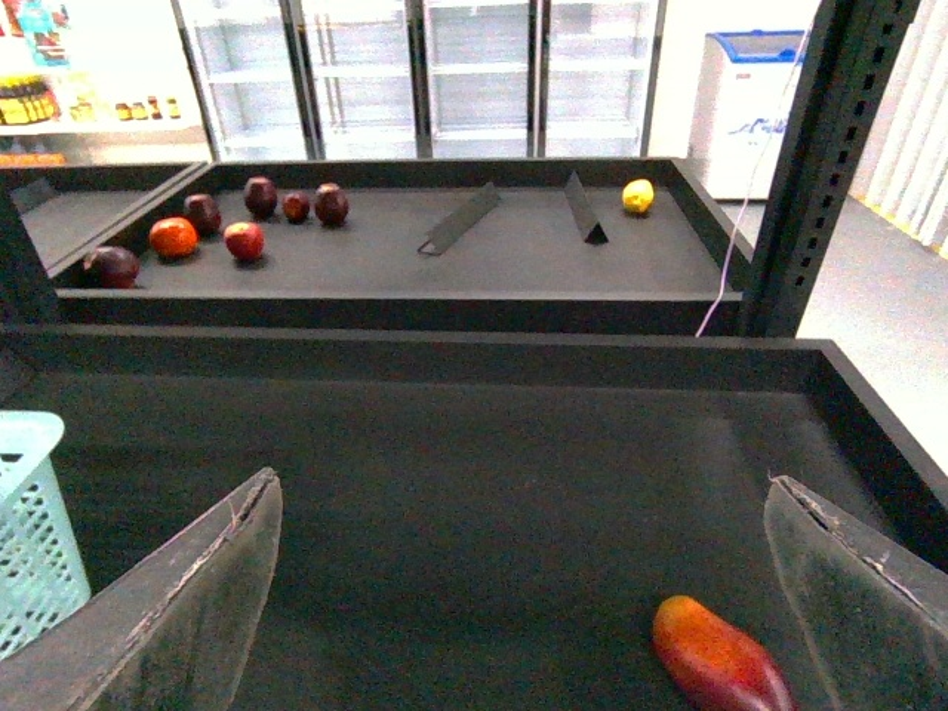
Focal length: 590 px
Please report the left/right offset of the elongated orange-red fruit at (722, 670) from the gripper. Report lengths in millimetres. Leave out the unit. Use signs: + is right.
178

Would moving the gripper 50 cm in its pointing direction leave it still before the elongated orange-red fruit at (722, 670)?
no

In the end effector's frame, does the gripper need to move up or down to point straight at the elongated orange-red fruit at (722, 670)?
down

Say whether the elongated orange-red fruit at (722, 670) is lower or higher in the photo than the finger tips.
lower

